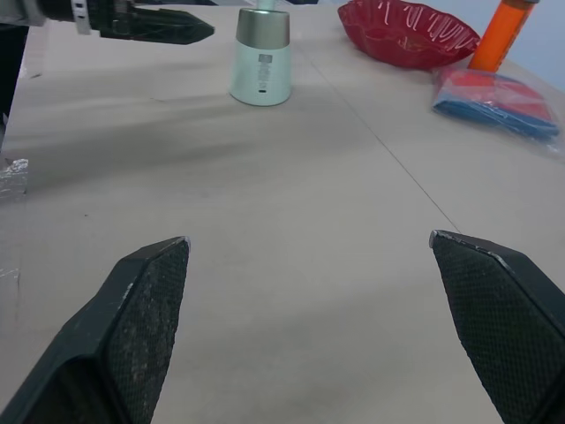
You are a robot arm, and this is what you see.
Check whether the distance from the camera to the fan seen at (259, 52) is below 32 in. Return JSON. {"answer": true}
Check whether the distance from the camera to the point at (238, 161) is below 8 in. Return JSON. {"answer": false}
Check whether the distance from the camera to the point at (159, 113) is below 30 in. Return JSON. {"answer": true}
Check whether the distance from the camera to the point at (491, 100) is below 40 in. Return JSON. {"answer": true}
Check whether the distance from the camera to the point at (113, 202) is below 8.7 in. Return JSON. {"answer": false}
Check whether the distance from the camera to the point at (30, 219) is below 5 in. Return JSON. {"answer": false}
